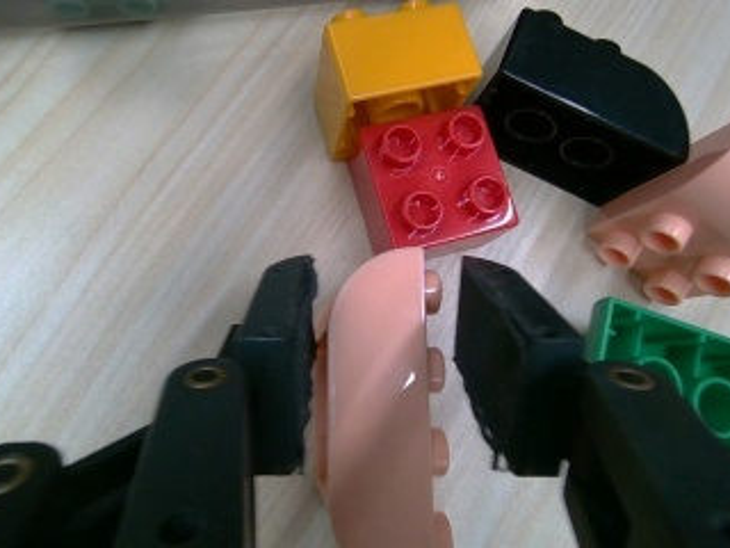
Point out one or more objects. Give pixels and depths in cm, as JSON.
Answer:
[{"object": "pink curved brick", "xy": [377, 387], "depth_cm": 8.5}]

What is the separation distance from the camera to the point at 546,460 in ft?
0.253

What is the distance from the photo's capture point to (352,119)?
11.3 cm

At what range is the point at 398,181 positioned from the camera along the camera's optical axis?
0.377 ft

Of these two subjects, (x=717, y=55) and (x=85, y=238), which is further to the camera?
(x=717, y=55)

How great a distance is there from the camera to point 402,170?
115mm

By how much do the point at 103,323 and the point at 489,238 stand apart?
3.84 inches

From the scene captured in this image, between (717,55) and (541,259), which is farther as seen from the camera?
(717,55)

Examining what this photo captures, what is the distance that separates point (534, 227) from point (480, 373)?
0.216 ft

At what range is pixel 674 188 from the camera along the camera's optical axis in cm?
11.3

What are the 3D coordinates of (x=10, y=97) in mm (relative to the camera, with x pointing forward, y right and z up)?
(122, -91, 45)

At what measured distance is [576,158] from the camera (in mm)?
131

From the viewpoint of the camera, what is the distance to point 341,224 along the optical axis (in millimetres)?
131

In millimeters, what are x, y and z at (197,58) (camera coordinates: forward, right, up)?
(133, -46, 59)

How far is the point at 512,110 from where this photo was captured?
123 millimetres

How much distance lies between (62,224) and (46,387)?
3.9 cm

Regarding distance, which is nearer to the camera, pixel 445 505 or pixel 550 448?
pixel 550 448

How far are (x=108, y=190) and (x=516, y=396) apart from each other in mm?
107
